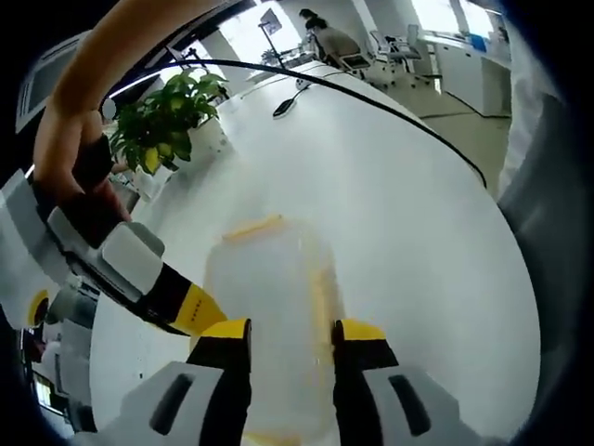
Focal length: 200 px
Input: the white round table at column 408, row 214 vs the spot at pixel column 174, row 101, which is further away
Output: the spot at pixel column 174, row 101
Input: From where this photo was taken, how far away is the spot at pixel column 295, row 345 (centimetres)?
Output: approximately 16.4cm
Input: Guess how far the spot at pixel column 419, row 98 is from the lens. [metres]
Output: approximately 1.644m
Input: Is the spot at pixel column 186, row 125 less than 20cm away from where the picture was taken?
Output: no
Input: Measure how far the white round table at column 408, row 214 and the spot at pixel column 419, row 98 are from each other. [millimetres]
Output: approximately 2584mm
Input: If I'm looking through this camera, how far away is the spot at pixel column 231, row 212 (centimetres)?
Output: approximately 34.0cm
